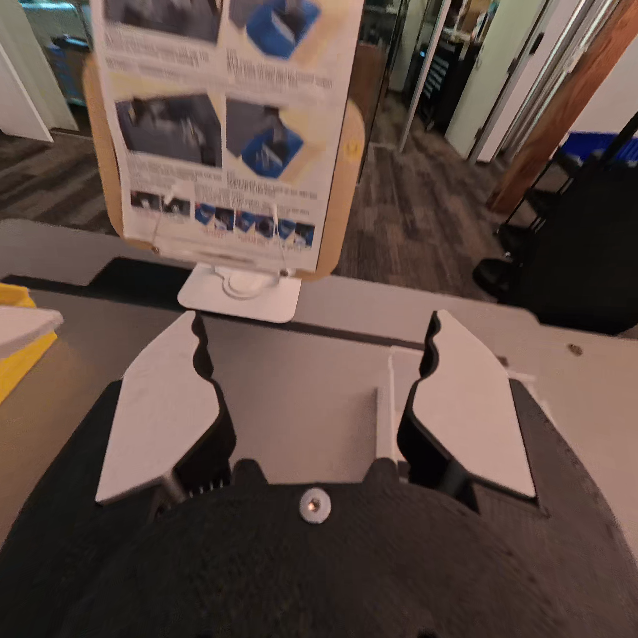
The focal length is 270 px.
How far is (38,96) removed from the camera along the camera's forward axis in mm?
2370

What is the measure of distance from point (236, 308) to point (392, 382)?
316 mm

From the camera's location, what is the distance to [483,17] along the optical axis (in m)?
3.436

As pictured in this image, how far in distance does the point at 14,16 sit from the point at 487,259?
402.0 centimetres

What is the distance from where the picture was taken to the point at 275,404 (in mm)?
410

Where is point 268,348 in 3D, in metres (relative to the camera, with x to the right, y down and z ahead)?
(-0.088, 0.052, 0.472)

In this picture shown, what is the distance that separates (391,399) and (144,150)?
445mm

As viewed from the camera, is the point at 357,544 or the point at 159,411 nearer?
the point at 357,544

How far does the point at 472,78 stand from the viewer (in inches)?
138.97

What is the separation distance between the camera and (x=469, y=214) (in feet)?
8.329

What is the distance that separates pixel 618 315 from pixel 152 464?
1172 mm

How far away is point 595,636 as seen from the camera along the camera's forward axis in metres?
0.039

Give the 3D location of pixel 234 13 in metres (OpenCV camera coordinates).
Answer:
(-0.090, -0.323, 0.284)

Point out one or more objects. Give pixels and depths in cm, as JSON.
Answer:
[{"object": "white stand", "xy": [272, 300], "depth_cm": 54.0}]

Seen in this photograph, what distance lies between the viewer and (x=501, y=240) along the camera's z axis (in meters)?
2.227

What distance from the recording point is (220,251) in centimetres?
39.4

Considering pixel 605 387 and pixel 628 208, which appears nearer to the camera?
pixel 605 387
